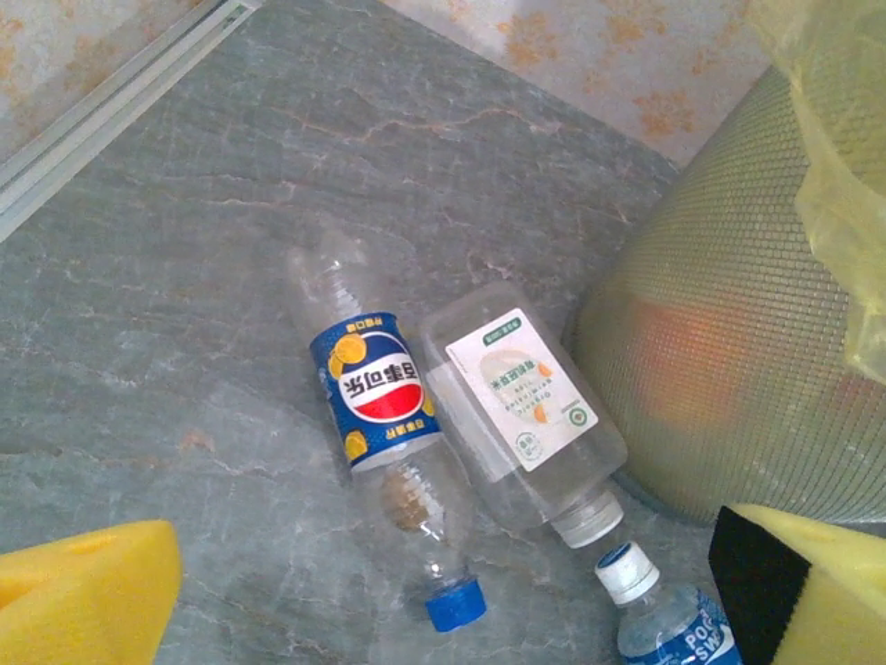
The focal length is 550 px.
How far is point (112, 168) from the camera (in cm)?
37.7
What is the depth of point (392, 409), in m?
0.294
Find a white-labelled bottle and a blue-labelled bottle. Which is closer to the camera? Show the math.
White-labelled bottle: at (519, 416), depth ~ 32.1 cm
Blue-labelled bottle: at (381, 444), depth ~ 28.8 cm
Comparison: 28.8 < 32.1
Closer to the camera: blue-labelled bottle
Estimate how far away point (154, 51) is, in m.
0.459
